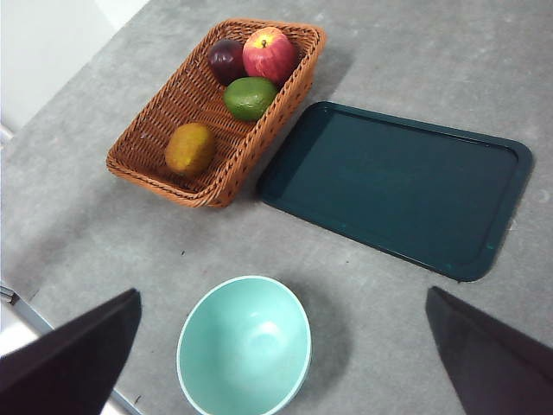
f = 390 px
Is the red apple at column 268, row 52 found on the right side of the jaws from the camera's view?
no

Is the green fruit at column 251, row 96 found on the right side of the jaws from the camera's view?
no

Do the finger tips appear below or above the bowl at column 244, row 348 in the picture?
Above.

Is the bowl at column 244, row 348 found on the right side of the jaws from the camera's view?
no

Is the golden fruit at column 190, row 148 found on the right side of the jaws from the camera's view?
no

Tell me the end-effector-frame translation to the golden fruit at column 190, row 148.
11.4 centimeters to the left, 3.4 centimeters down, 36.6 centimeters forward.

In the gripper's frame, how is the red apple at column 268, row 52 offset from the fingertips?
1.9 centimeters to the left, 7.5 centimeters up, 42.2 centimeters forward.

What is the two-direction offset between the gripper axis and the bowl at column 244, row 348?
3.8 centimeters to the left, 19.2 centimeters down.

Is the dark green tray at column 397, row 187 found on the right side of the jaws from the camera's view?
yes

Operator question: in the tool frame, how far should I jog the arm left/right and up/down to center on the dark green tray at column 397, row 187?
12.3 centimeters to the right, 6.0 centimeters down.

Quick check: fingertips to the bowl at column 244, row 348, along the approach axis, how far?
About 19.7 centimeters.

